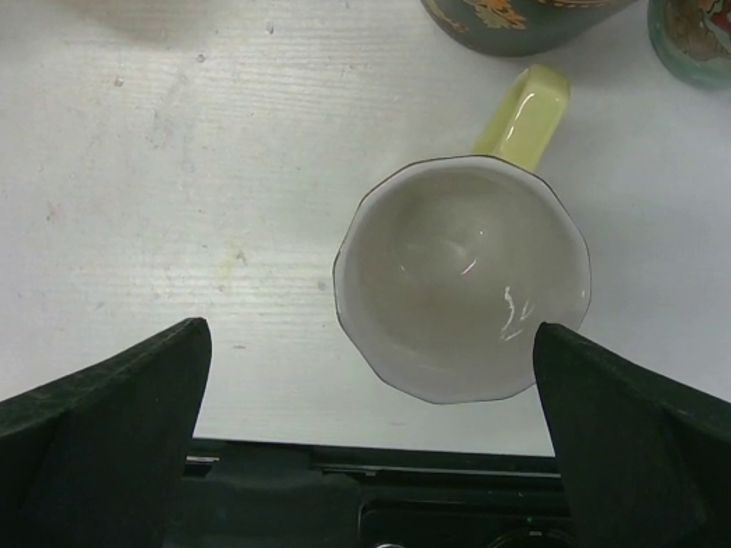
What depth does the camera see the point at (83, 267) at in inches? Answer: 11.7 in.
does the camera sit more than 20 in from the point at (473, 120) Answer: No.
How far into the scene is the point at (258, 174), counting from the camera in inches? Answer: 11.1 in.
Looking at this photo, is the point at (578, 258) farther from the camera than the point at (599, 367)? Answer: Yes.
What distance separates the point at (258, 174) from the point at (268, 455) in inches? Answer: 6.2 in.
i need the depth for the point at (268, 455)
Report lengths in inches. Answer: 12.5 in.
